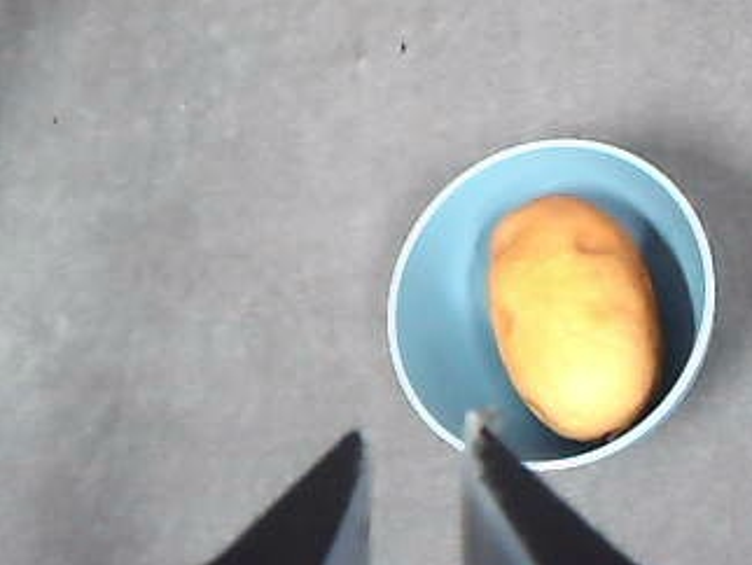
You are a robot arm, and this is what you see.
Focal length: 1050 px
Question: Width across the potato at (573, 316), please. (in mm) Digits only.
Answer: 57

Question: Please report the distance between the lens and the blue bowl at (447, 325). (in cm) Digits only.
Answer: 41.1

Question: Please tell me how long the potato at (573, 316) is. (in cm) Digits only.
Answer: 9.1

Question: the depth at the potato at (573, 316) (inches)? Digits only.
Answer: 14.0

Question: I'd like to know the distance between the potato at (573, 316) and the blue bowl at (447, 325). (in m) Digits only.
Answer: 0.070

